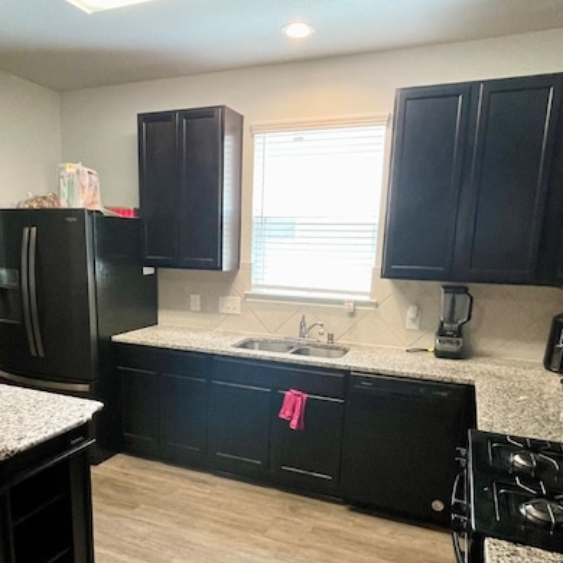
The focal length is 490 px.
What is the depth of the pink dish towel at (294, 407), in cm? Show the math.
Endpoints: (297, 390), (291, 429)
Physical span ≈ 24.3 cm
Span in pixels = √((297 - 291)² + (429 - 390)²) = 39 px
Distance from the camera = focal length × physical span / span in pixels = 490 × 24.3 / 39 = 305.3 cm
